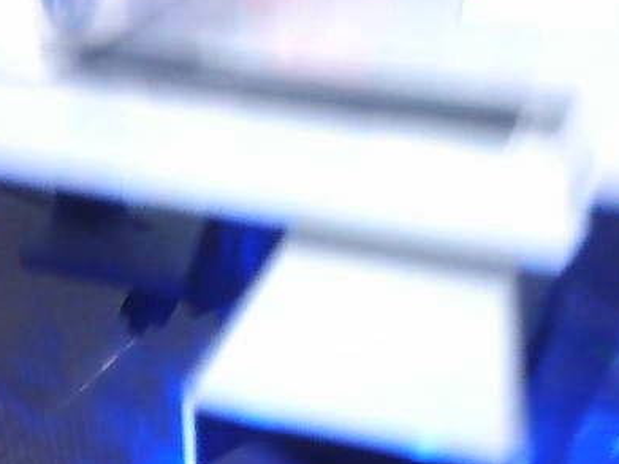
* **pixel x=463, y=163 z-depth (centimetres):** 11.7
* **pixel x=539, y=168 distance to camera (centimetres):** 11.6
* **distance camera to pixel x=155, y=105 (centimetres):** 12.9
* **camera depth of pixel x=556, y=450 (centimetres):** 14.0
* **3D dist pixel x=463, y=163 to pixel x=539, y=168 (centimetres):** 1.2
